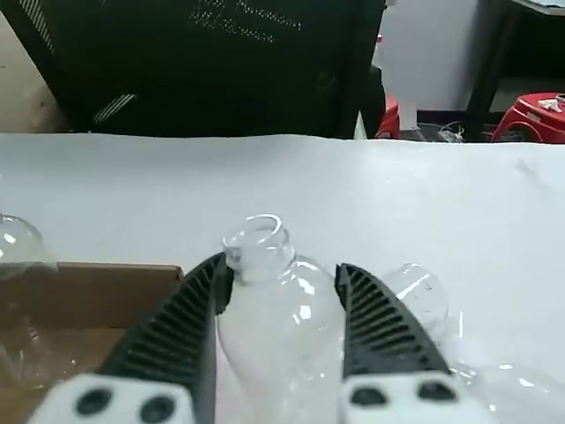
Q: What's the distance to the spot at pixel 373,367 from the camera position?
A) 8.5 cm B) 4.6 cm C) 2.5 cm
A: A) 8.5 cm
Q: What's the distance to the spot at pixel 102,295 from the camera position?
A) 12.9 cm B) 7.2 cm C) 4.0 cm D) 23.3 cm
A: D) 23.3 cm
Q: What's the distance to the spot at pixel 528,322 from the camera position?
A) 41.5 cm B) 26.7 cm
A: B) 26.7 cm
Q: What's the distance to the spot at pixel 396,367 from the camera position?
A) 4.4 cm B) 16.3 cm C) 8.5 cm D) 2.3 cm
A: C) 8.5 cm
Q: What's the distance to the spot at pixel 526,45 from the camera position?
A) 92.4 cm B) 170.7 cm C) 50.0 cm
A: B) 170.7 cm
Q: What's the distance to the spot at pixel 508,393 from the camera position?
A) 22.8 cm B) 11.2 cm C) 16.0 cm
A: A) 22.8 cm
